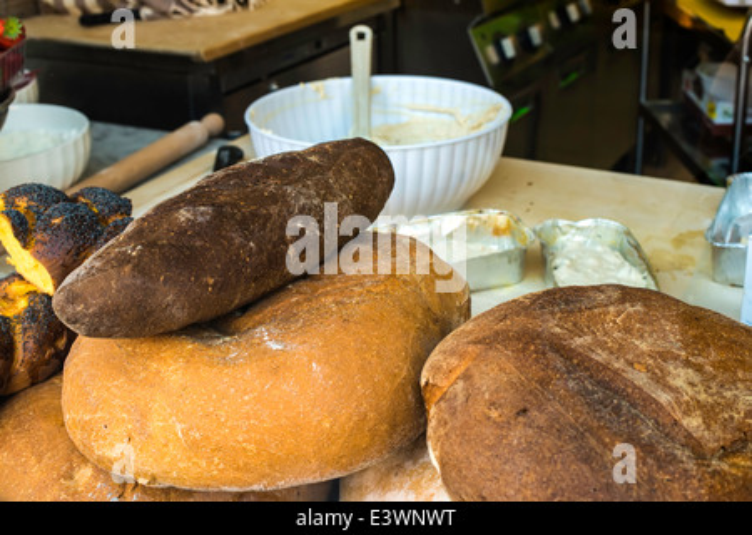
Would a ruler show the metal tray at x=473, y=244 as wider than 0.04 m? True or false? true
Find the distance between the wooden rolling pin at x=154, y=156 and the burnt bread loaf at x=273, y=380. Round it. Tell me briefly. They're about 0.8 m apart.
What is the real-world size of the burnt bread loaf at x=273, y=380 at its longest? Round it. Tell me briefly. I'd guess 0.3 m.
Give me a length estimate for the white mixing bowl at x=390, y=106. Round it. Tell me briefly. Approximately 0.3 m.
